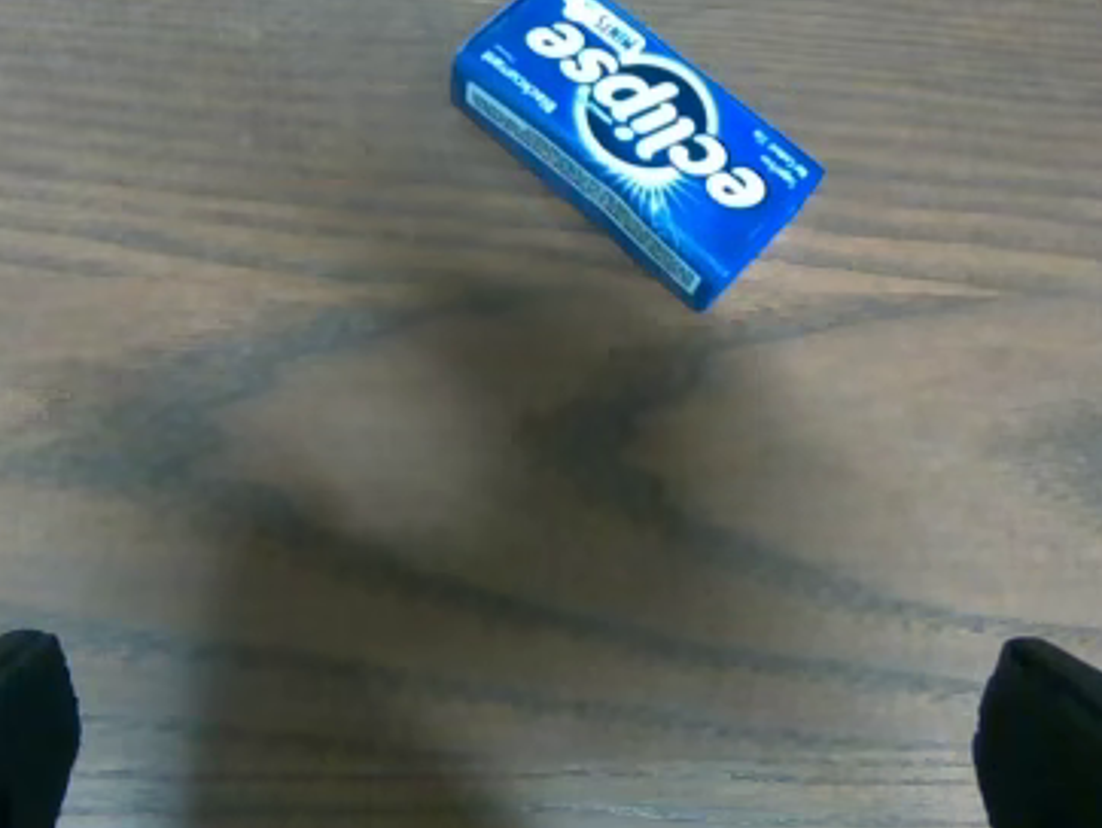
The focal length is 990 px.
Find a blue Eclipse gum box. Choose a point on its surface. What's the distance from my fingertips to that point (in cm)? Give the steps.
Where the fingertips would meet: pixel (509, 690), depth ≈ 9.5 cm
Blue Eclipse gum box: pixel (622, 126), depth ≈ 20.9 cm
Ahead = object depth − fingertip depth = 20.9 − 9.5 = 11.4 cm
Right of the fingertips ≈ 2.3 cm
Down from the fingertips ≈ -7.9 cm
Total distance = √(ahead² + right² + down²) = √(11.4² + 2.3² + (-7.9)²) = 14.1 cm
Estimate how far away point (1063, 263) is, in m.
0.232
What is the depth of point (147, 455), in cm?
20.0
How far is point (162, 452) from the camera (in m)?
0.201
